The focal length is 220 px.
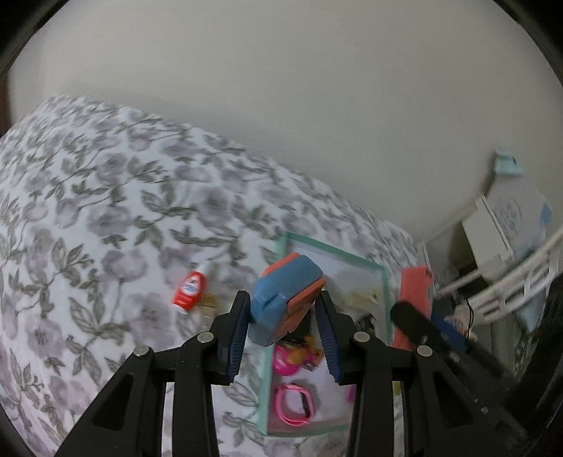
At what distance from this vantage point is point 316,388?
25.3 centimetres

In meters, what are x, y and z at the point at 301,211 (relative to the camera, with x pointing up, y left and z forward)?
(0.058, -0.041, 0.417)

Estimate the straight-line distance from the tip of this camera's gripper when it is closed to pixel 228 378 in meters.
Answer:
0.071

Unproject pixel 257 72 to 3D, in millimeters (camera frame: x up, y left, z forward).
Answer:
(336, 45, 331)

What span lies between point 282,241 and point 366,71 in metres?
0.372

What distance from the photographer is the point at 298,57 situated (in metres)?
0.300

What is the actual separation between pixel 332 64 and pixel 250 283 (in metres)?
0.423

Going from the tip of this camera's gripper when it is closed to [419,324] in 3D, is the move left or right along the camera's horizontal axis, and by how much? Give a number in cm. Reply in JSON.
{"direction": "right", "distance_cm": 9.0}

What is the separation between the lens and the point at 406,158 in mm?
432

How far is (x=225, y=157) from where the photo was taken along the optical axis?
15.78 inches

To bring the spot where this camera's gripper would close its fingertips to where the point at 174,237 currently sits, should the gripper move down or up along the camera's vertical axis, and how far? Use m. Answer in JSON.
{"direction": "up", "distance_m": 0.040}

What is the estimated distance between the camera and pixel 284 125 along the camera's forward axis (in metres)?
0.415

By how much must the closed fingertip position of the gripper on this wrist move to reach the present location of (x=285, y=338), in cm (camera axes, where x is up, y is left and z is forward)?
(-8.6, -0.7, 12.1)

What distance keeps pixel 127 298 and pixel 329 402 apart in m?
0.310

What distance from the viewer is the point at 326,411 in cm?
23.8

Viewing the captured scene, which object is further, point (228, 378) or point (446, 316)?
point (446, 316)

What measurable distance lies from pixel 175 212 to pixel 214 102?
27.1 cm

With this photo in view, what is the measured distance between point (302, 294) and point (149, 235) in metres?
0.252

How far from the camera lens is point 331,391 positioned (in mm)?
258

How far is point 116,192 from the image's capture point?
0.261 meters

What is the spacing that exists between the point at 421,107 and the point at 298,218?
0.374 meters

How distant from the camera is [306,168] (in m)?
0.494

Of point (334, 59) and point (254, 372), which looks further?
point (334, 59)

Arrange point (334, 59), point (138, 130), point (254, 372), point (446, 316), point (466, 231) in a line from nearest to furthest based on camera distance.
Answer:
point (254, 372) → point (334, 59) → point (138, 130) → point (446, 316) → point (466, 231)

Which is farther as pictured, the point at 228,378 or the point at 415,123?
the point at 415,123

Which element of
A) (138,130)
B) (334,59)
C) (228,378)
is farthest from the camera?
(138,130)

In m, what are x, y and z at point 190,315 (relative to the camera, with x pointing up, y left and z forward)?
(-0.090, 0.110, 0.239)
